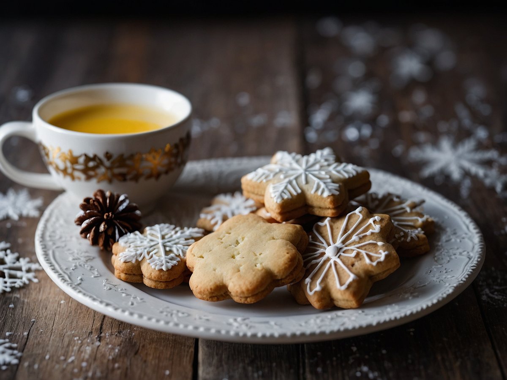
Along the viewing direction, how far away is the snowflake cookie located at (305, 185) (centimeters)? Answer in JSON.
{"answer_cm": 51.7}

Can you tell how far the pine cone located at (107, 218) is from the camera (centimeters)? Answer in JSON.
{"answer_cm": 53.4}

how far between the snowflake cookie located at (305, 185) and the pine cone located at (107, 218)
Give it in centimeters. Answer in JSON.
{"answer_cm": 12.4}

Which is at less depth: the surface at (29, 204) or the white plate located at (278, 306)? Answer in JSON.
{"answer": "white plate located at (278, 306)"}

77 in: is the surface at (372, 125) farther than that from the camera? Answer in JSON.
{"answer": false}

